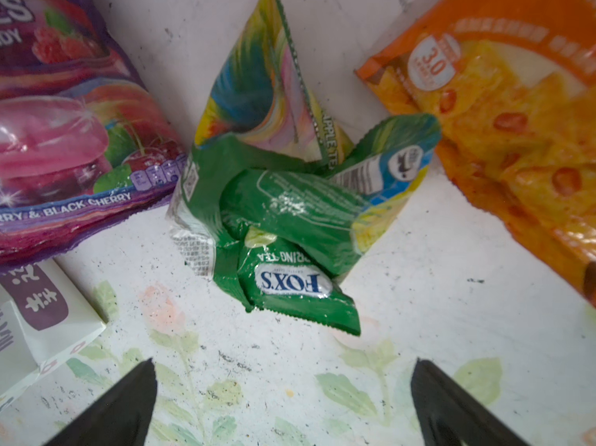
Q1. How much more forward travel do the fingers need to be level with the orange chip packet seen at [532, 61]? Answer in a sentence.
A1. The orange chip packet seen at [532, 61] is 42 mm ahead.

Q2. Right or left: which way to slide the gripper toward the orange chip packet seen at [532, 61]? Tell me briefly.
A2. My answer: right.

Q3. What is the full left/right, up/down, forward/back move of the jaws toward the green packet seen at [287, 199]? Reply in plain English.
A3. 2 mm right, 54 mm up and 23 mm forward in the hand's frame.

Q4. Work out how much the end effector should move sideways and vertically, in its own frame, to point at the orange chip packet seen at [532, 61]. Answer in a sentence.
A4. To center the orange chip packet seen at [532, 61] on the tool axis, the gripper moves 86 mm right and 94 mm up.

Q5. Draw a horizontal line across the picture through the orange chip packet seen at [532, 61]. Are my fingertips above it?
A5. No.

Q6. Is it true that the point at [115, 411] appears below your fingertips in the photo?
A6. Yes.

